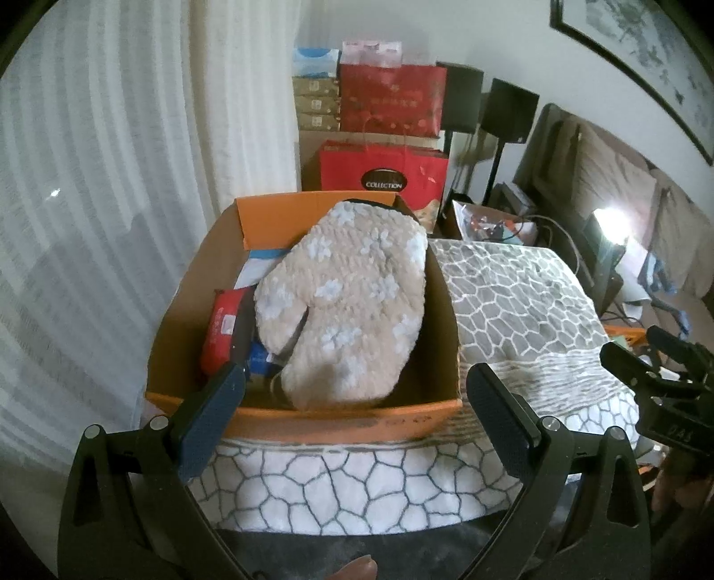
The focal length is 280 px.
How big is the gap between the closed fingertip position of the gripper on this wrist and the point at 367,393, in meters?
0.086

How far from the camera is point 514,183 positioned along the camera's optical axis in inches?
42.20

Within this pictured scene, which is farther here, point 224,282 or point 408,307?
point 224,282

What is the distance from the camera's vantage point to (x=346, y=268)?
0.885 feet

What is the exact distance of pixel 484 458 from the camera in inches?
8.06

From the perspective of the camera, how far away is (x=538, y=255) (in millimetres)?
448

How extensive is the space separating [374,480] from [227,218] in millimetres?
358

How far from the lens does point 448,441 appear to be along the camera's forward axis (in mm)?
223

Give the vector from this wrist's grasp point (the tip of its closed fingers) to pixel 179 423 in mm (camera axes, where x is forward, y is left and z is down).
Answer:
(-68, 52, 7)

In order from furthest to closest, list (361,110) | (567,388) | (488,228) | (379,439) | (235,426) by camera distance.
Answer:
(488,228), (361,110), (567,388), (379,439), (235,426)

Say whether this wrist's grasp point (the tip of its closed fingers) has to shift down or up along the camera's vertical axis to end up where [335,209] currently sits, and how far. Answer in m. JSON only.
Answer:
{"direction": "up", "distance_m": 0.118}

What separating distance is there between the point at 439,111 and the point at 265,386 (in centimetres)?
75.1

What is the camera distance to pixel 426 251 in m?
0.283

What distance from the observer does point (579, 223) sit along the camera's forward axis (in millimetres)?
592

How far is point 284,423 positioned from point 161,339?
13.5cm

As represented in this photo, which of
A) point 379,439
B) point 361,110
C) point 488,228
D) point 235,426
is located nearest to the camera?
point 235,426

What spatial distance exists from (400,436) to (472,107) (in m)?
0.866

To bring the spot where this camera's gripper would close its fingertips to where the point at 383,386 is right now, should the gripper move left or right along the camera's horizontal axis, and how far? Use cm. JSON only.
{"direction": "right", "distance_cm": 2.3}

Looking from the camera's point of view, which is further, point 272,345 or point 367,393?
point 272,345

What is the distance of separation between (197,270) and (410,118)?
2.128 feet

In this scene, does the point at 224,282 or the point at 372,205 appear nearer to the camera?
the point at 372,205

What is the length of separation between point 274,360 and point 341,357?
0.313 feet

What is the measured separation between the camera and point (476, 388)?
96 millimetres

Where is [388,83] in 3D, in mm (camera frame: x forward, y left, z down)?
(566, -89, -522)

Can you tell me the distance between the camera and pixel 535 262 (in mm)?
432

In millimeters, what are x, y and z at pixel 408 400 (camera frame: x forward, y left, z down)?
(253, -53, 115)

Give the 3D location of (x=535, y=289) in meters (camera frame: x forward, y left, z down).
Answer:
(0.379, -0.295, 0.007)
